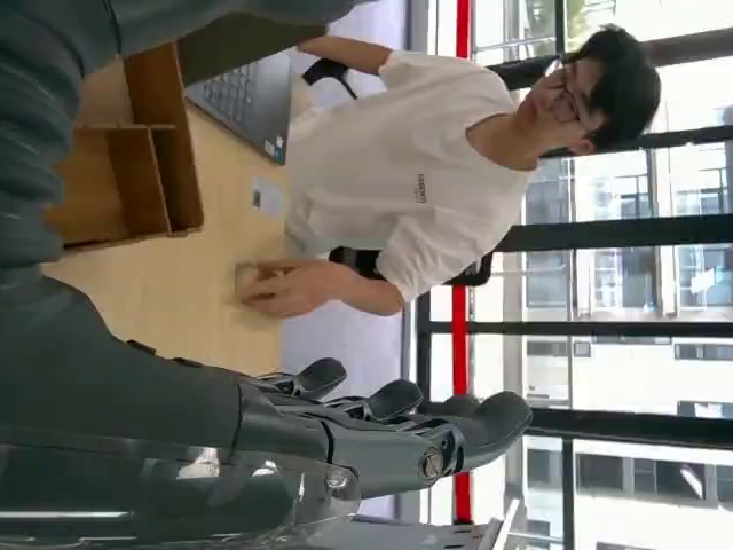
(1) Estimate the distance that separates point (237,345) and point (433,387). I need it in cm. Round it. Number only.
Solution: 326
(2) Compare point (151,160) with point (599,411): which one is closer to the camera?
Solution: point (151,160)
(3) Point (607,482): how much farther than point (237,345), in cm? Round it. Number only.
Solution: 247
(4) Looking at this photo, what's the depth of point (433,387), in cm? Round it. Number only.
Solution: 385
(5) Tell me how far it is between point (118,114) and point (105,293). I need it in cm. Round it. Number only.
Solution: 19
(6) how far is it point (607,482) to point (599,411)
I need it in cm. Round it. Number only.
Solution: 54
(7) What is the depth value of point (118,114), in cm? Round it. Number only.
Solution: 50
